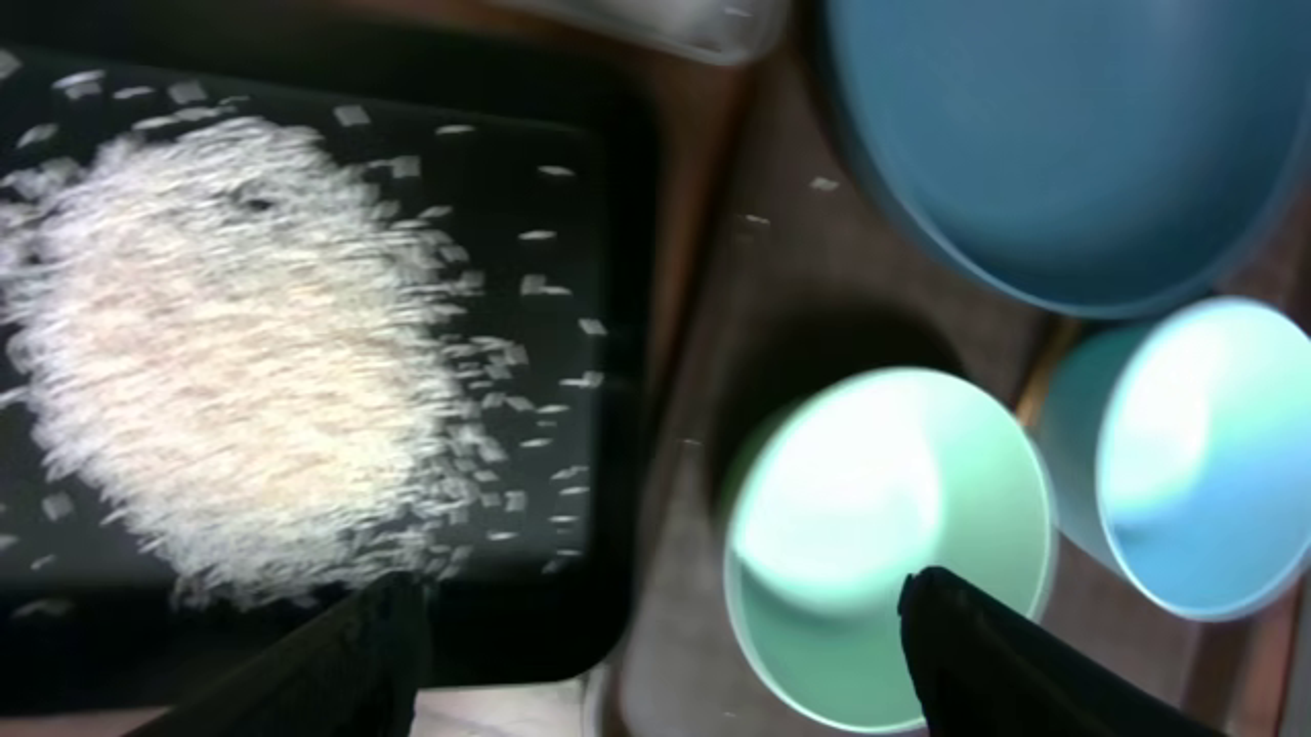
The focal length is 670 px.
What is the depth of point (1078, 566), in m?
0.293
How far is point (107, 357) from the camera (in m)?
0.197
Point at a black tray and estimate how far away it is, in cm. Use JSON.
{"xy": [529, 623], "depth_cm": 22.8}
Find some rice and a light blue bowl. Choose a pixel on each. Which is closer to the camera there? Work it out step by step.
Rice: pixel (226, 306), depth ≈ 20.4 cm
Light blue bowl: pixel (1176, 408), depth ≈ 29.1 cm
Depths: 20.4 < 29.1
Closer to the camera: rice
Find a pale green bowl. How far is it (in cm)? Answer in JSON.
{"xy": [890, 478], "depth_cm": 26.3}
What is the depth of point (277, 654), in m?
0.067
